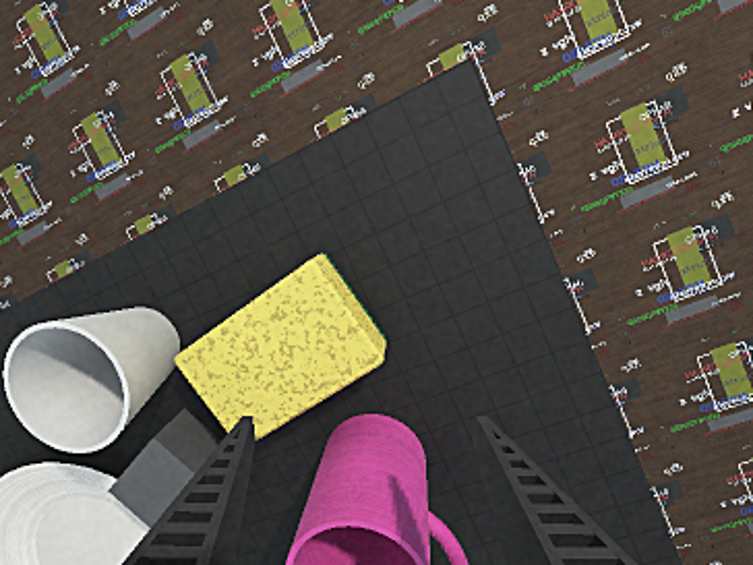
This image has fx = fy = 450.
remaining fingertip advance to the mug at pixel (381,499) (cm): 3
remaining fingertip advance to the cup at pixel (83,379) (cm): 12
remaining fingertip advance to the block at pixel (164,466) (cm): 9
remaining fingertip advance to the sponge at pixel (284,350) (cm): 10
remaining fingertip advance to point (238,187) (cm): 16
